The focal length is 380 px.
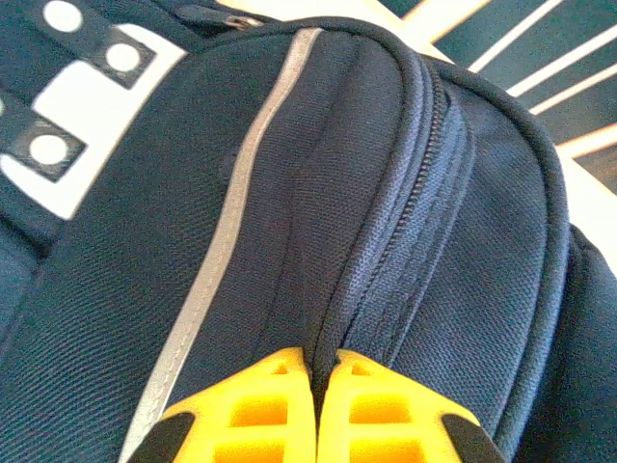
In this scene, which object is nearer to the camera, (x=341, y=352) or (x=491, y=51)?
(x=341, y=352)

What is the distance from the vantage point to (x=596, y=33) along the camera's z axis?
1.285ft

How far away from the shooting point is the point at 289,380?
7.5cm

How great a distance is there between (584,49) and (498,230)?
44.0 cm

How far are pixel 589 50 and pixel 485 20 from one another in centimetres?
12.9

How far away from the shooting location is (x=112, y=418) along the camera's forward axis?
0.11 m

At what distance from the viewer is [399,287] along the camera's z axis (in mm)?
90

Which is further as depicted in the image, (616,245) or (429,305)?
(616,245)

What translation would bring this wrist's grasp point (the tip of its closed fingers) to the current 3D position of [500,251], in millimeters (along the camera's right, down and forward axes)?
(52, -29, 11)

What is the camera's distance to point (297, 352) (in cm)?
8.9

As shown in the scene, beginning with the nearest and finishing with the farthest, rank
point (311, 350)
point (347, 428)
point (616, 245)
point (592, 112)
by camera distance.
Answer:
point (347, 428), point (311, 350), point (592, 112), point (616, 245)

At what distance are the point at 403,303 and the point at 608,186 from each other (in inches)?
30.93

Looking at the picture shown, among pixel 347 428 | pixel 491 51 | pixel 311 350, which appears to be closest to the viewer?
pixel 347 428

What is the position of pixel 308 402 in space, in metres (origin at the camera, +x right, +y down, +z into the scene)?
(0.000, 0.030, 0.067)

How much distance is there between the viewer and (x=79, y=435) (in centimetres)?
10.8

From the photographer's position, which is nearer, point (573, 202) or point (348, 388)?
point (348, 388)

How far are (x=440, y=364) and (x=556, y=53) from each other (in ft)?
1.53

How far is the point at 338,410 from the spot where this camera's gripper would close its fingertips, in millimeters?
29

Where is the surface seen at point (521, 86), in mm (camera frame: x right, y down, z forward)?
(263, -181, 464)

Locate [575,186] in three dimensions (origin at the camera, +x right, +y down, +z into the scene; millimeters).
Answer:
(482, -85, 678)

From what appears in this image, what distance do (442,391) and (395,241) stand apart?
0.128 ft

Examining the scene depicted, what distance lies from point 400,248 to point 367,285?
0.041ft

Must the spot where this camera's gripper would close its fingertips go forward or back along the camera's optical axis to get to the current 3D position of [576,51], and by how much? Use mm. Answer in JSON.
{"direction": "forward", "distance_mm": 319}

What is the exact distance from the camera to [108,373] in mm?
111

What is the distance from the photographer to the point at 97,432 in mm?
108

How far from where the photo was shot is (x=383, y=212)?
3.32 inches
